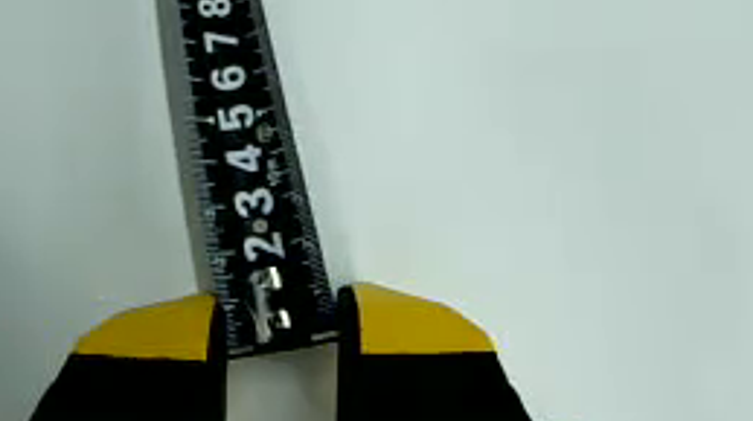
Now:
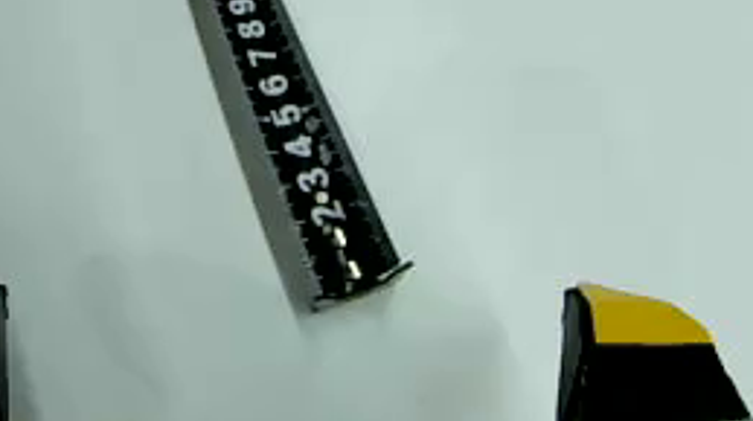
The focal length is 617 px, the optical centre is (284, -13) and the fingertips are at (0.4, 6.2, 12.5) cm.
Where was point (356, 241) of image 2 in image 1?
[292, 287]
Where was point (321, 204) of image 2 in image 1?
[257, 234]
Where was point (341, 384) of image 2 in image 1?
out of view
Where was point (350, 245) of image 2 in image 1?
[284, 290]
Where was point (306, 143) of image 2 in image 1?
[254, 155]
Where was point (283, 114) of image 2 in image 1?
[232, 116]
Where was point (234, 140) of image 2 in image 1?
[174, 138]
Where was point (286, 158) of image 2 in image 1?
[225, 171]
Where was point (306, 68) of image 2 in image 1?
[270, 60]
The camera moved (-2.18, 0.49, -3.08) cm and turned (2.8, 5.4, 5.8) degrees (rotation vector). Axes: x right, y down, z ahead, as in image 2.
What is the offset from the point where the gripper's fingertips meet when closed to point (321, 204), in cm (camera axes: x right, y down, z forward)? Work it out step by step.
In image 1: (257, 234)
Lens distortion: small
Corrected for the turn = (257, 234) rotated by (-2.8, -5.4, -5.8) degrees = (225, 276)
Parallax in x = 225 - 321 = -96 px
Pixels from centre = 225 - 284 = -59 px
Depth = (focal length × move right - pixels from centre × move ahead) / parallax = (617 × (-2.18) - (-59) × (-3.08)) / (-96) = (-1345.06 - 181.72) / (-96) = -1526.78 / (-96) = 15.9 cm
Right of the camera ≈ 1.0 cm
Down from the camera ≈ 5.9 cm
Offset = (right, down, depth) - fingertips = (1.0, 5.9, 15.9) - (0.4, 6.2, 12.5) = (0.6, -0.3, 3.4) cm
Between the fingers? no
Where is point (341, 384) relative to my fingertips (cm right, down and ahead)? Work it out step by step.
In image 1: out of view, so can't triangulate
Estimated depth ≈ 13.4 cm
Right of the camera ≈ 1.5 cm
Down from the camera ≈ 10.2 cm
Offset = (right, down, depth) - fingertips = (1.5, 10.2, 13.4) - (0.4, 6.2, 12.5) = (1.1, 4.0, 0.9) cm
Between the fingers? no
